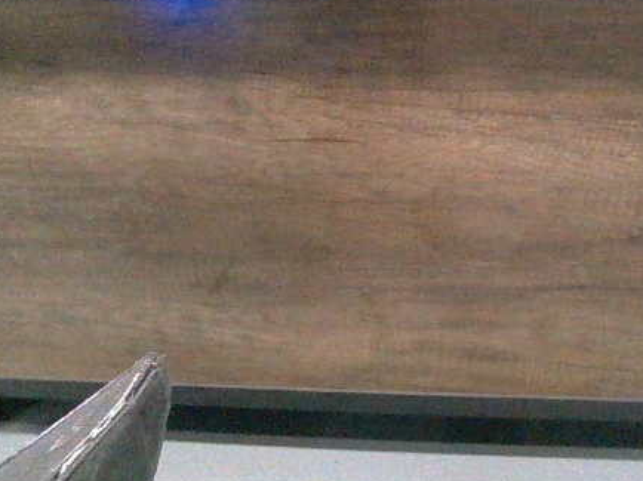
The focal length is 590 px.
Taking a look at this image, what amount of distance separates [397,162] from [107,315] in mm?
343

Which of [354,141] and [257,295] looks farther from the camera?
[257,295]

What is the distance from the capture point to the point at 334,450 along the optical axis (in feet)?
2.233

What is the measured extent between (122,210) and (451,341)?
34.1 centimetres

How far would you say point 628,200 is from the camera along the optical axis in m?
0.487

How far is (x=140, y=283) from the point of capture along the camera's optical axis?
1.962 ft

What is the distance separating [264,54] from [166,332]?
1.025ft

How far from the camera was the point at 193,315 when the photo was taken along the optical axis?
24.12 inches

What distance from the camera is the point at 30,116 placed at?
0.521 meters

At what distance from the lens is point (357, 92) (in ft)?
1.549

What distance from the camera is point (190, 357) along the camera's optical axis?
64.5 centimetres

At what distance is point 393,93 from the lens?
469 millimetres

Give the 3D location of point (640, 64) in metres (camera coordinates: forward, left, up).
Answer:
(0.431, -0.244, 0.135)

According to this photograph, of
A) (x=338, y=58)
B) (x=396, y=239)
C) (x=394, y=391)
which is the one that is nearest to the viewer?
(x=338, y=58)

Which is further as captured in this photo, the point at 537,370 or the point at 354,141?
the point at 537,370

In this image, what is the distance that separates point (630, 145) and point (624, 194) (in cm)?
4.5

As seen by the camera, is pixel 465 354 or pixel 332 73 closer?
pixel 332 73

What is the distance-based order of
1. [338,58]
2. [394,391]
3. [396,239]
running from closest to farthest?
1. [338,58]
2. [396,239]
3. [394,391]

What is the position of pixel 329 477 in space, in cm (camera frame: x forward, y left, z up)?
(65.8, -1.0, -26.6)

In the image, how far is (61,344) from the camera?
0.653 meters

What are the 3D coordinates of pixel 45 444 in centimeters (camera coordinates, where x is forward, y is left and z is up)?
(7.8, 3.5, -2.6)

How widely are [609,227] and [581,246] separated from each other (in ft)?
0.097

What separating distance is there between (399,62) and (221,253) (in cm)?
24.3
